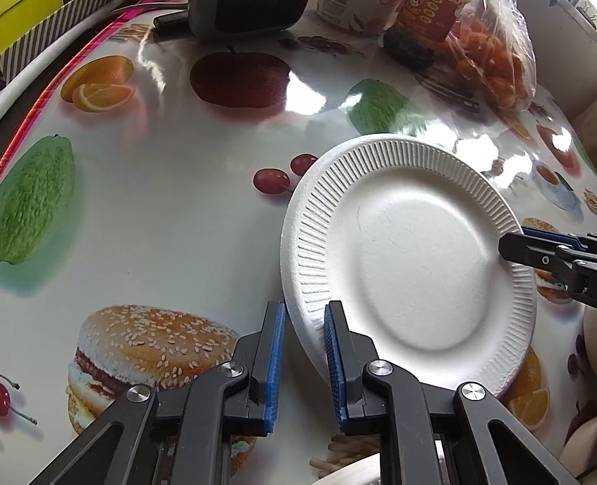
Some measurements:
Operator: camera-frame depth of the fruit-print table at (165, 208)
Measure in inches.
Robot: Around 5.9 in
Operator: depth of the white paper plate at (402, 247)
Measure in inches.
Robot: Around 6.3 in
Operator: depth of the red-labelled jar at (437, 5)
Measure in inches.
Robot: Around 8.1 in
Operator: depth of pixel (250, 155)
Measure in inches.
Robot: Around 6.9 in
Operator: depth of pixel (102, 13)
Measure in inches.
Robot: Around 10.0 in
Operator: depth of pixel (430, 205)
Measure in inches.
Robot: Around 7.0 in
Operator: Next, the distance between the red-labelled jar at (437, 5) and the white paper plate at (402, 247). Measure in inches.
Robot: Around 9.8 in
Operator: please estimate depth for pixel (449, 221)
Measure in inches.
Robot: Around 6.9 in
